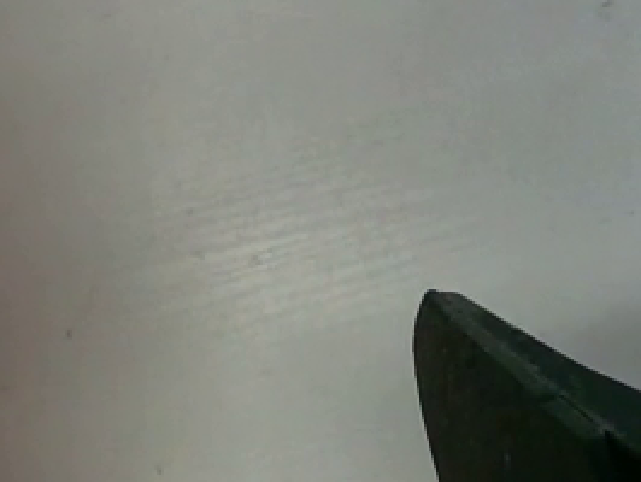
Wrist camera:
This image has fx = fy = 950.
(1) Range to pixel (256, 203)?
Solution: approx. 33.6 centimeters
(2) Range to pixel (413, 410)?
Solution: approx. 32.5 centimeters
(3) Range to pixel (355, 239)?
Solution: approx. 33.1 centimeters
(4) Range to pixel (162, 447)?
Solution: approx. 33.6 centimeters
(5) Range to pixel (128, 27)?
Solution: approx. 34.7 centimeters
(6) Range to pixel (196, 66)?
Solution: approx. 34.3 centimeters
